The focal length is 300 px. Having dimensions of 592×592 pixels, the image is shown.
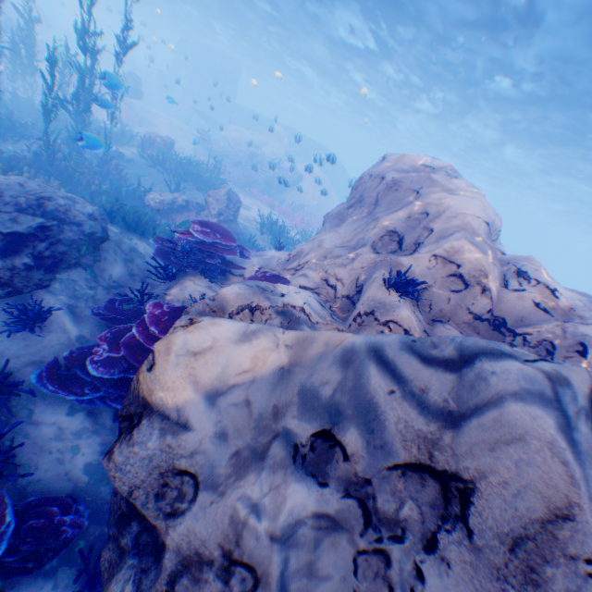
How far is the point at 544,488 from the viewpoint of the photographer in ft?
6.59

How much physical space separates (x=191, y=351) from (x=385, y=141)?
197 feet

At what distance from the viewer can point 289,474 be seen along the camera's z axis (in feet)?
8.23

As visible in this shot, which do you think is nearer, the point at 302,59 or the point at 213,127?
the point at 302,59

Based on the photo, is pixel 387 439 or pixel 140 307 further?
pixel 140 307

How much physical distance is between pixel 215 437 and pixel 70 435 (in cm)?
277

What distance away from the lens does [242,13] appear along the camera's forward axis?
87.0ft

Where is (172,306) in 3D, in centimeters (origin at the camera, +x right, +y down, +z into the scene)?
(-188, 16, 450)

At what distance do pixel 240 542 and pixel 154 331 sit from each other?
2.75 meters

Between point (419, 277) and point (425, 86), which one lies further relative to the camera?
point (425, 86)

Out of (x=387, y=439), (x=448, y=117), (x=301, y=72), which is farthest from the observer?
(x=301, y=72)

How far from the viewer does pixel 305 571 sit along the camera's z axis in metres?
2.21

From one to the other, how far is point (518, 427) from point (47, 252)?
6565 millimetres

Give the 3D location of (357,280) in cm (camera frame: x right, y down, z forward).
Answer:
(115, -28, 552)

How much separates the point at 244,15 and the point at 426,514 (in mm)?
36914

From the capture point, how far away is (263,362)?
285cm

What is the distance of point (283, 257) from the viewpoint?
291 inches

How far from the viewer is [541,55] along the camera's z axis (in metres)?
13.7

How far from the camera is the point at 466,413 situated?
7.79ft

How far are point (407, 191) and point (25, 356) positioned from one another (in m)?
7.37

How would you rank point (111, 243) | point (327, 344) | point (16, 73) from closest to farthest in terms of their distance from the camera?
1. point (327, 344)
2. point (111, 243)
3. point (16, 73)

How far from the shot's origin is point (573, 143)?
67.3 feet

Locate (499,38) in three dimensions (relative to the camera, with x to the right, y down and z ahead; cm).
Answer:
(964, -1218, 1399)
